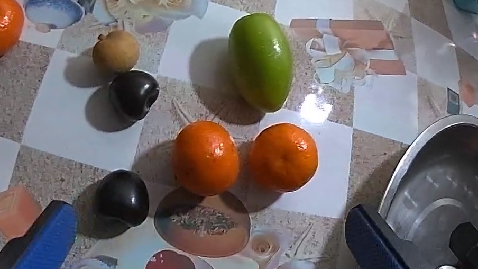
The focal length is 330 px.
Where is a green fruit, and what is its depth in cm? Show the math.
Location: (259, 48)
Endpoints: (254, 13), (269, 112)
Span in pixels = sqrt((269 - 254)^2 + (112 - 13)^2) = 100 px
True span: about 5.7 cm
Depth = focal length * true span / span in pixels = 330 * 5.7 / 100 = 18.8 cm
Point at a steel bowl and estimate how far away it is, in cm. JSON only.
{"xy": [456, 175], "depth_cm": 21.3}
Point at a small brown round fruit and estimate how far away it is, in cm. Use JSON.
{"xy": [116, 51], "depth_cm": 16.8}
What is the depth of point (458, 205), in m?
0.21
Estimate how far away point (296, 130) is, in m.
0.17
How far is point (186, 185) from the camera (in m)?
0.15
